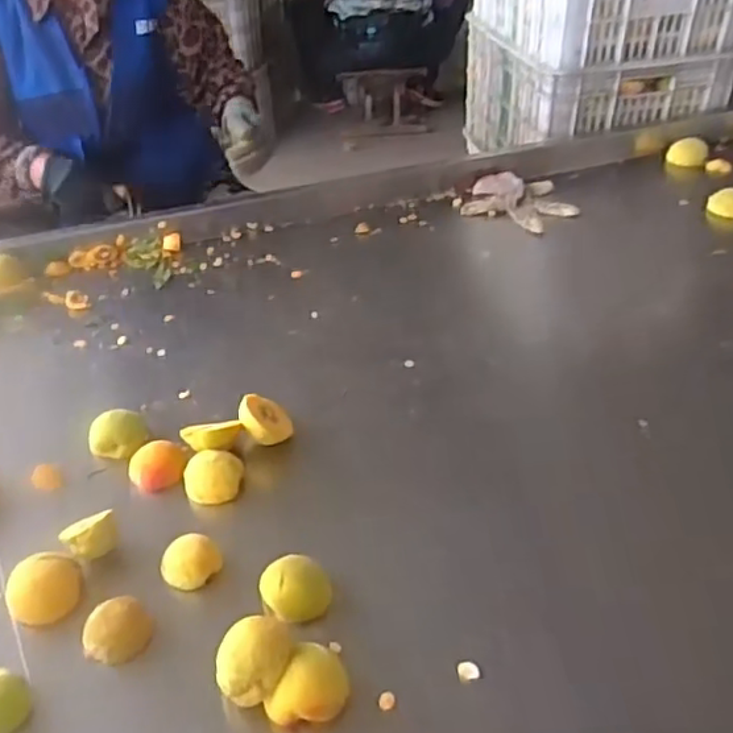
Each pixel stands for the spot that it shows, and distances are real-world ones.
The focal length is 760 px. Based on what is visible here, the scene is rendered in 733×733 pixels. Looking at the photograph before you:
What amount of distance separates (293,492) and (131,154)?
0.791m

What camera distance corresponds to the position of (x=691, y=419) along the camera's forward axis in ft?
2.683

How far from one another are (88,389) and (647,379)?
645 mm

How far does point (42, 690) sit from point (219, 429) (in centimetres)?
30.0

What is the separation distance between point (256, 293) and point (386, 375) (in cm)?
27.2

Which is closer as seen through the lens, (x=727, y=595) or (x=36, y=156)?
(x=727, y=595)

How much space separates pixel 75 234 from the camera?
1.221m

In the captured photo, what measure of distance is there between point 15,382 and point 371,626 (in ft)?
1.858

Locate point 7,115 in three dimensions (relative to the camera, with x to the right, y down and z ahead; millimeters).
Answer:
(-643, -451, 1273)

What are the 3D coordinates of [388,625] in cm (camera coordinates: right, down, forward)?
(1.6, 21.5, 64.1)

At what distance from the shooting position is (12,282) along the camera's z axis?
1103mm

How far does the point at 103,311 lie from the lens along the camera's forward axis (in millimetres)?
1050

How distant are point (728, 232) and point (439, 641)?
915 mm

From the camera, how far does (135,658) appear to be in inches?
24.36

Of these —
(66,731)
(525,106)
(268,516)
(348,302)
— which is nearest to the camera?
(66,731)

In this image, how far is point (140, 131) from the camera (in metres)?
1.301

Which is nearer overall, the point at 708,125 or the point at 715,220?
the point at 715,220

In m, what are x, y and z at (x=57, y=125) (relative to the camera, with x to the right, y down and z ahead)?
(-0.537, -0.419, 1.246)

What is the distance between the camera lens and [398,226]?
1281 millimetres

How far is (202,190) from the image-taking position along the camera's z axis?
4.822ft

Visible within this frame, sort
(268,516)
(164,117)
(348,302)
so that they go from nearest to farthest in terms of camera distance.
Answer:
1. (268,516)
2. (348,302)
3. (164,117)

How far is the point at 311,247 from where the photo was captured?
3.965 feet

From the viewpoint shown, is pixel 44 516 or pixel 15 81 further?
pixel 15 81
